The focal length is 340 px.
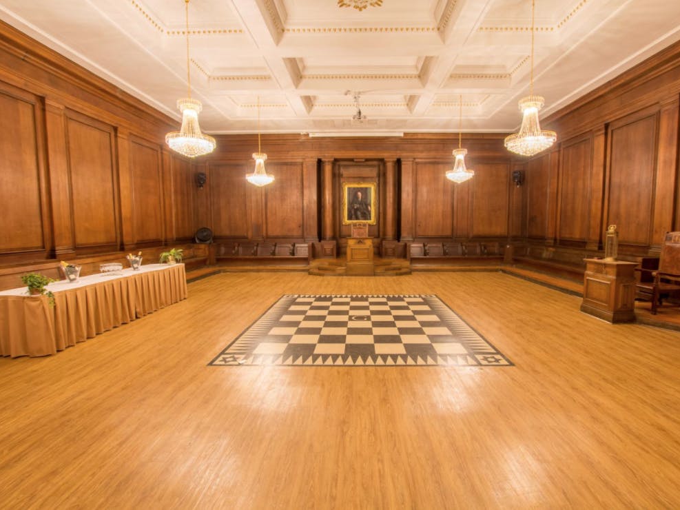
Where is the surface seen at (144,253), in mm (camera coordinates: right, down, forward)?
(-4487, -24, 7982)

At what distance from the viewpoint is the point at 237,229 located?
1110 cm

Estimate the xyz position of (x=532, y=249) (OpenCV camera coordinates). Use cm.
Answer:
(569, -17, 972)

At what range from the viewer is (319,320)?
5047 millimetres

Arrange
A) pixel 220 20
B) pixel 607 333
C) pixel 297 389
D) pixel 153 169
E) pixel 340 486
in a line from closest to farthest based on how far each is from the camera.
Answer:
1. pixel 340 486
2. pixel 297 389
3. pixel 607 333
4. pixel 220 20
5. pixel 153 169

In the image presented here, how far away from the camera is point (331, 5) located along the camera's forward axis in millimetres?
4750

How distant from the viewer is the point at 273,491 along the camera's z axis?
70.9 inches

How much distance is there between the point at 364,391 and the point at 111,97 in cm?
758

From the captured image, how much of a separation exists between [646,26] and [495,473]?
245 inches

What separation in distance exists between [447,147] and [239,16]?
24.9 ft

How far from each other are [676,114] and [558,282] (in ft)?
11.5

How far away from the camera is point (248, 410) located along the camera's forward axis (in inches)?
103

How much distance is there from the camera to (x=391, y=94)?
737cm

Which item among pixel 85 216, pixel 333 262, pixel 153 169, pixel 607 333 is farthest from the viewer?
pixel 333 262

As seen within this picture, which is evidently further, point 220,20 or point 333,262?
point 333,262

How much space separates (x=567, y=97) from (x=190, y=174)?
10.2 metres

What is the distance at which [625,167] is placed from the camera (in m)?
6.35

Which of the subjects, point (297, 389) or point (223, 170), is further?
point (223, 170)

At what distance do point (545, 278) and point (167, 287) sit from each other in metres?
7.95

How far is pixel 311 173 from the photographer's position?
1077cm

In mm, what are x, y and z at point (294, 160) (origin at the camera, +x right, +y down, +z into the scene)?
(-1426, -2996, 10848)

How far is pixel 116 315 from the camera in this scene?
15.8 feet

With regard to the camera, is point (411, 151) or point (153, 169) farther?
point (411, 151)
